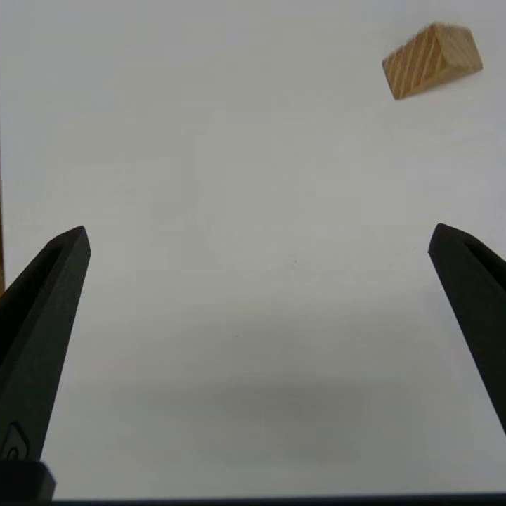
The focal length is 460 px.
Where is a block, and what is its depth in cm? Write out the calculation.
Pixel: (437, 58)
Edges: (420, 32), (439, 84)
Span in pixels = √((439 − 420)² + (84 − 32)²) = 55 px
True span ≈ 2.9 cm
Distance from the camera = focal length × true span ÷ span in pixels = 460 × 2.9 ÷ 55 = 24.3 cm
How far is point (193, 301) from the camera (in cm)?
28.2
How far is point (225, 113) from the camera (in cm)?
28.2
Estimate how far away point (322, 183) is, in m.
0.265
